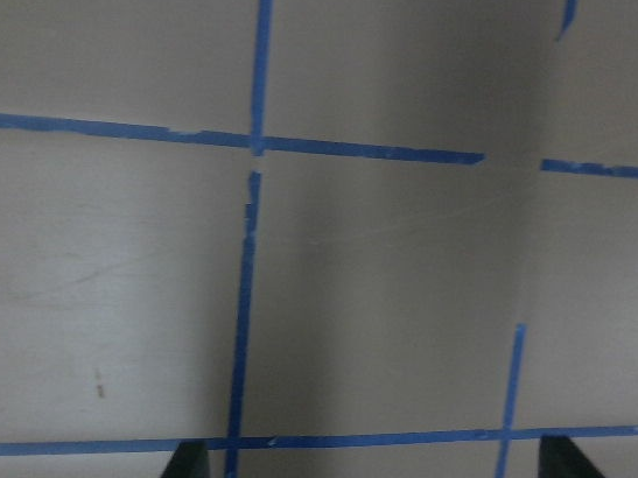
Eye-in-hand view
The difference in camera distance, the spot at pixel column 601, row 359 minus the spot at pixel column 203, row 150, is 0.11 m.
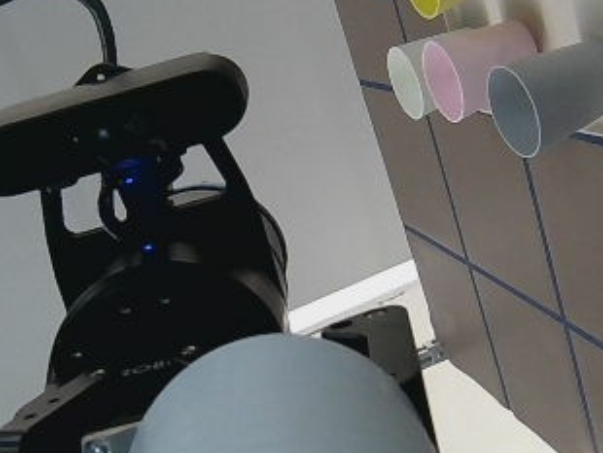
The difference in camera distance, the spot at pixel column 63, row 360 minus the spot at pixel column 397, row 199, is -1.18 m.
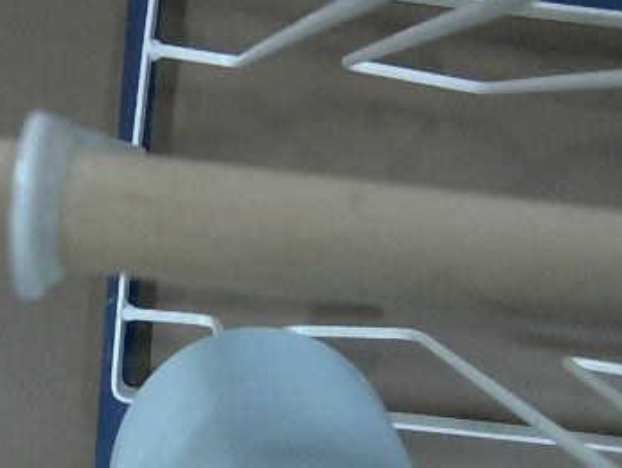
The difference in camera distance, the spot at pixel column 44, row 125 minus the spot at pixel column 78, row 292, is -0.17 m.
